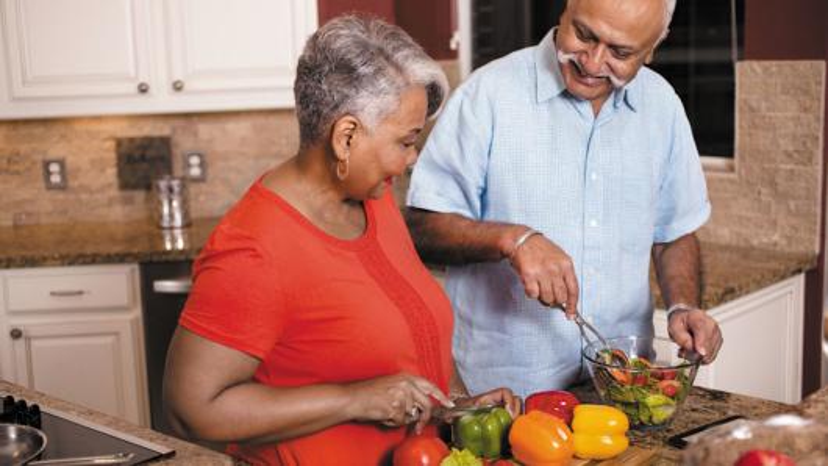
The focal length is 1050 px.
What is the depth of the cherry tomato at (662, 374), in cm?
165.8
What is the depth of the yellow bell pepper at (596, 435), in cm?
155.3
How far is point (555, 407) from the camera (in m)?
1.65
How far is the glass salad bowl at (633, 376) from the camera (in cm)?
166.7
